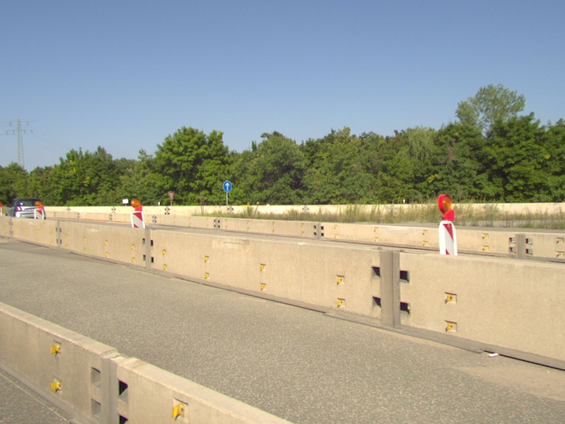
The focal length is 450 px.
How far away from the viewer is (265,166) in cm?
4222

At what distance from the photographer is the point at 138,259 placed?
9767 millimetres

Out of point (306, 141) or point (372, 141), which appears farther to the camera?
point (372, 141)

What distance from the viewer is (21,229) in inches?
665

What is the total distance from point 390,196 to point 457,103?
14.1 metres

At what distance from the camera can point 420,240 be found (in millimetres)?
11132

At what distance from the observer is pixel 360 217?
78.7 ft

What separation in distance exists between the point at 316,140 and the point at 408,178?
2440 cm

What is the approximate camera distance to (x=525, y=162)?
3860cm

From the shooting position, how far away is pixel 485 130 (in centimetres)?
4676

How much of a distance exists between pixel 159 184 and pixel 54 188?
78.7 feet

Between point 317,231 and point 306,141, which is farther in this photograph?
point 306,141

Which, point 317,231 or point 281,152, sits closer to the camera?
point 317,231

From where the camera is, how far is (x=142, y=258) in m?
9.63

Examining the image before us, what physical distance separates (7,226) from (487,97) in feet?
142

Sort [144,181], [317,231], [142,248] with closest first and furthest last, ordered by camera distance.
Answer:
[142,248] → [317,231] → [144,181]

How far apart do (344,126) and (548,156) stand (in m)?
31.1

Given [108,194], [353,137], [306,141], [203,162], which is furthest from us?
[353,137]

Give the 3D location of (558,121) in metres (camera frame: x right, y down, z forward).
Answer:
(25.85, -8.23, 42.15)

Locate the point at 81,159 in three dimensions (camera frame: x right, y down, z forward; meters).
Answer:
(-27.38, -6.90, 61.04)

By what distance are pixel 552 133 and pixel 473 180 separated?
7.59 metres

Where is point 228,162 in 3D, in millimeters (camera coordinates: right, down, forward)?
(-5898, -5250, 48867)

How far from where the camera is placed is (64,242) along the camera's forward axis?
1337cm
